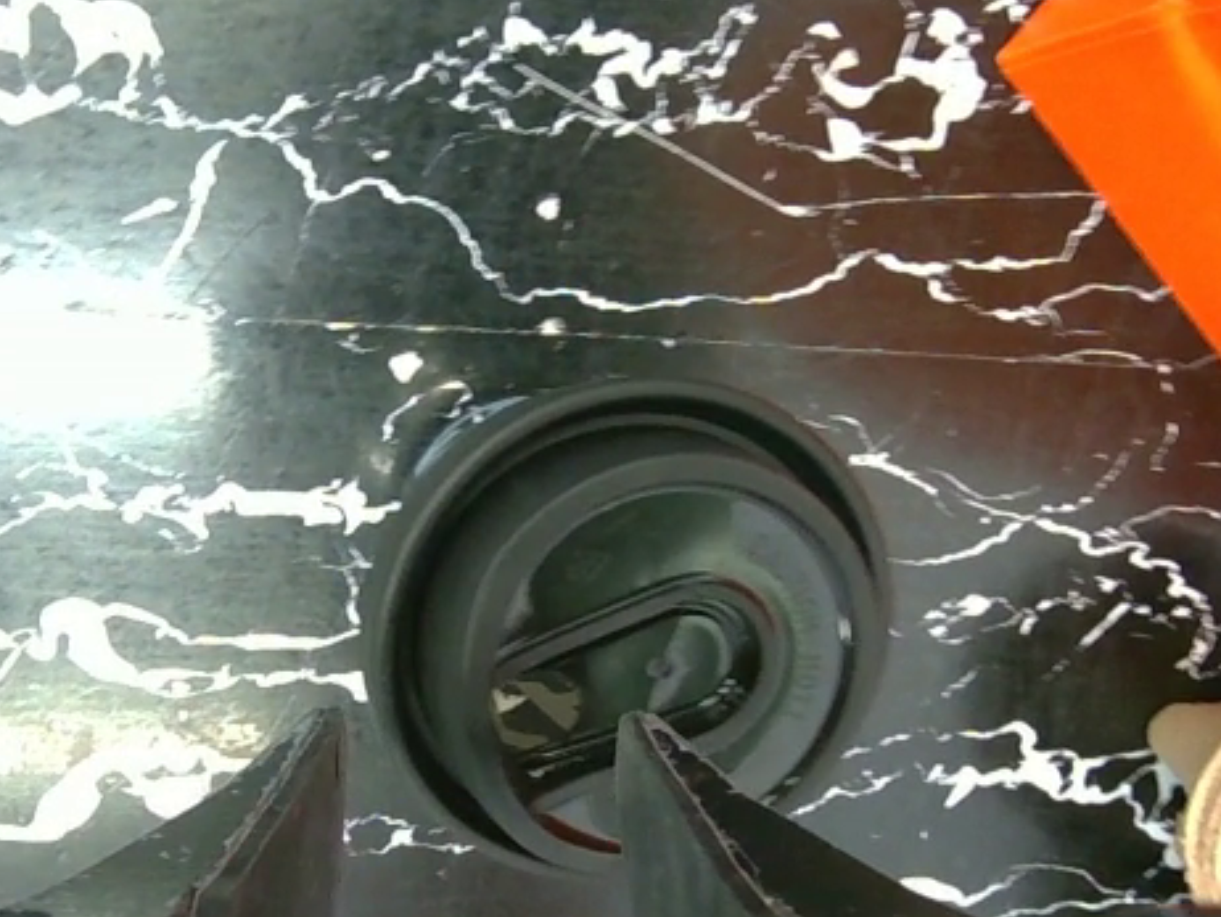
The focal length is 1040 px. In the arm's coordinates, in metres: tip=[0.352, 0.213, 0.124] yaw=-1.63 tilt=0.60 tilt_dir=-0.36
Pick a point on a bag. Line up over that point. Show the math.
Bag: pixel (1172, 70)
Spot straight below the gripper: (391, 543)
Error right in the image ~ 0.157 m
Error up in the image ~ 0.102 m
Image right, in the arm's axes = (cos(yaw), sin(yaw)) = (cos(-1.63), sin(-1.63)) = (-0.059, -0.998)
Image up, in the arm's axes = (-sin(yaw), cos(yaw)) = (0.998, -0.059)
Move = error right * image right + error up * image up = 0.157 * (-0.059, -0.998) + 0.102 * (0.998, -0.059) = (0.093, -0.163) m
Goal = tip + move = (0.352, 0.213) + (0.093, -0.163) = (0.445, 0.050) m
Length of the move = sqrt(0.093**2 + (-0.163)**2) = 0.188 m
Lined up before moving (within 0.02 m)? 0.188 >= 0.02, so no
